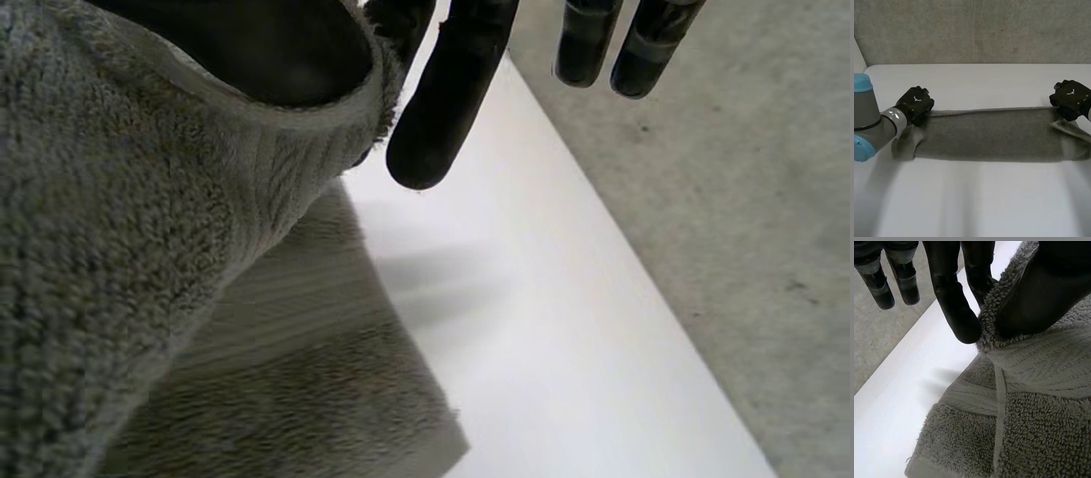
Question: I need to know if the spot at pixel (932, 344) is closer than 30 centimetres to the camera.
Answer: No

Question: Could you figure out which of the spot at pixel (935, 389) and the spot at pixel (944, 355) is farther away?
Answer: The more distant is the spot at pixel (944, 355).

Question: What's the straight distance from the spot at pixel (893, 475) over to the spot at pixel (935, 389)?
Answer: Just about 11.8 centimetres.

Question: Is the spot at pixel (862, 373) located more distant from the camera compared to the spot at pixel (893, 475)?
Answer: Yes

